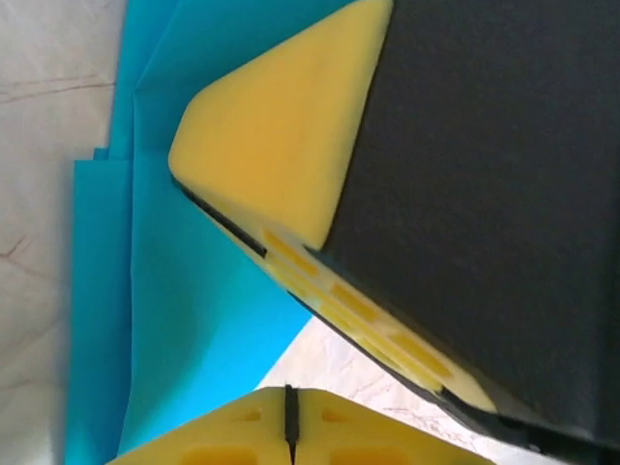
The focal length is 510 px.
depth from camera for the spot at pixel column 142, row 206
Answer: 9.2 centimeters
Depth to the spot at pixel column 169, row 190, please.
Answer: 9.6 centimeters
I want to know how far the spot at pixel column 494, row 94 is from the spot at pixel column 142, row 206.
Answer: 6.2 centimeters
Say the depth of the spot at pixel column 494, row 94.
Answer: 6.1 centimeters
